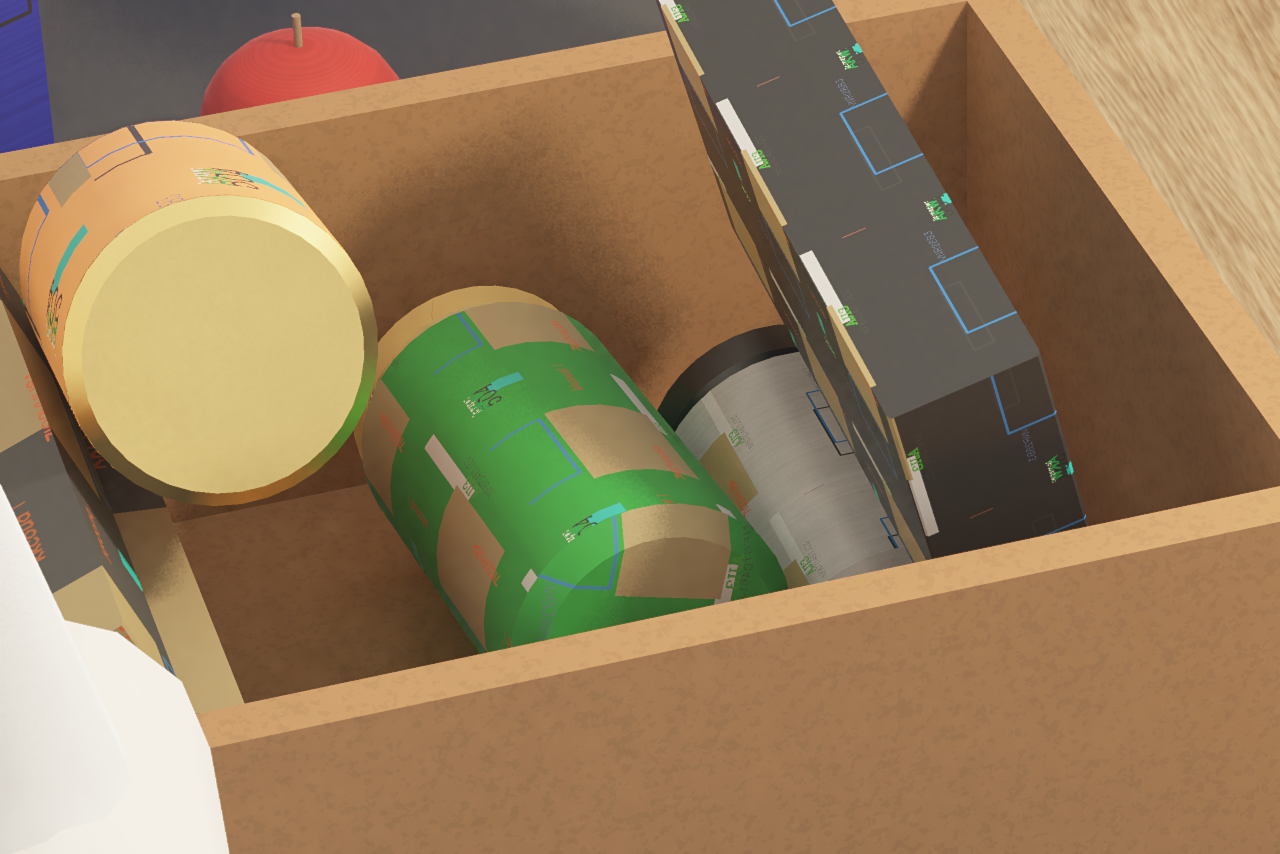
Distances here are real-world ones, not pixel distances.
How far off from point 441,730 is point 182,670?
0.091m

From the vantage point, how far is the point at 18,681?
944 millimetres

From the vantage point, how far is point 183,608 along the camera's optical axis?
1.255 meters

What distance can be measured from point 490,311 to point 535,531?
0.357 ft

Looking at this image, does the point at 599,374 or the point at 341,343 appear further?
the point at 599,374

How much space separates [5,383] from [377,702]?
15.4 centimetres

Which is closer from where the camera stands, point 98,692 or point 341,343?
point 98,692

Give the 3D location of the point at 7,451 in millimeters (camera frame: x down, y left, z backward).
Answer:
(6, 149, -1242)

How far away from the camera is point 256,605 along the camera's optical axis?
1.392 m

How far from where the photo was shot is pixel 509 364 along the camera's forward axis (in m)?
1.325

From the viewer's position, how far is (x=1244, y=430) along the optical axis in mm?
1258

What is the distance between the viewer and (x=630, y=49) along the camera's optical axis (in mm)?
1392

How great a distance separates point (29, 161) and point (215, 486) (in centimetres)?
16.3

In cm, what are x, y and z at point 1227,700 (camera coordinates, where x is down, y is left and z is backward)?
(6.4, -13.8, -123.4)

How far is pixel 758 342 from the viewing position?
4.473 feet

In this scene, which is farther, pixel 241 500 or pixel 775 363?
pixel 775 363

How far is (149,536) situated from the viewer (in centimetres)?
128.0
